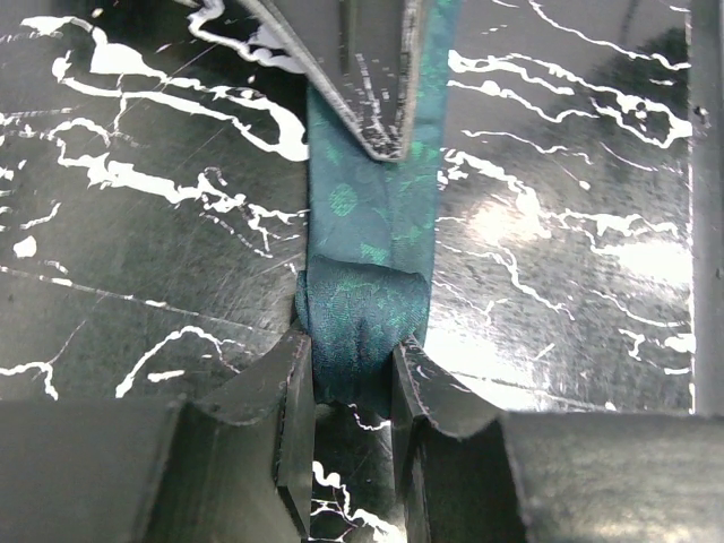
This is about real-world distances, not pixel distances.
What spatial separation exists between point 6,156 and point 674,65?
297 mm

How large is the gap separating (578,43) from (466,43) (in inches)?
2.31

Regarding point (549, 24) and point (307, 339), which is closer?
point (307, 339)

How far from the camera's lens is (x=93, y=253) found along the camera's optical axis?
0.497 feet

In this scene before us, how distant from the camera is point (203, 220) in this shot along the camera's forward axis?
0.527 ft

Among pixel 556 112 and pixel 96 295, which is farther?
pixel 556 112

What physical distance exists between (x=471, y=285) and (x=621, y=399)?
0.07 metres

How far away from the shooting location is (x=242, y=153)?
0.556ft

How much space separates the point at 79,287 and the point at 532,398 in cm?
16.6

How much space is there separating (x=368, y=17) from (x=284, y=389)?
4.63 inches

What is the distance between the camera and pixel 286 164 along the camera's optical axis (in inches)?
6.75

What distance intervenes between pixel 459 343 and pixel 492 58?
0.13 m

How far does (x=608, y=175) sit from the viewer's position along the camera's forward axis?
7.71 inches

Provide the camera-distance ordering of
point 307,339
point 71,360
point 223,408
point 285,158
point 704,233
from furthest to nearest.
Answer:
point 704,233 > point 285,158 > point 71,360 > point 307,339 > point 223,408

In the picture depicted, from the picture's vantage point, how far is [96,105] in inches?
6.48

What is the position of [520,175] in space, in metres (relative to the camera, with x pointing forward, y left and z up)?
(0.188, -0.067, 0.043)

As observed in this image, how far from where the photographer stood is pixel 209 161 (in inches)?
6.56

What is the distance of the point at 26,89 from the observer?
0.16 meters

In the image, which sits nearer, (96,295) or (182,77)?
(96,295)

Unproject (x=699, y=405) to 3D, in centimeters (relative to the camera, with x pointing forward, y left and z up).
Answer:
(17.6, -13.5, -5.2)

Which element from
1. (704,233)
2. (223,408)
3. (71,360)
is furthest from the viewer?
(704,233)

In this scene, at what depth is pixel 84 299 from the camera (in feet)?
0.48

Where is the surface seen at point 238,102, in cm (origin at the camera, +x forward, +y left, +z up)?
(17.4, 5.0, 6.9)
